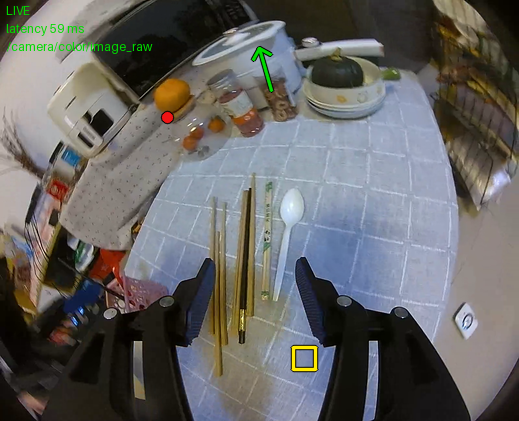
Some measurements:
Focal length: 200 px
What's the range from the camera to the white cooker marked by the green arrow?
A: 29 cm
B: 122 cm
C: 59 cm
A
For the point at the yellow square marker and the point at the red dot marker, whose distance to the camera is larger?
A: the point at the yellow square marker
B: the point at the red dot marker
B
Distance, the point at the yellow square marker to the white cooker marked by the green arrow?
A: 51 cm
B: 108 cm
A
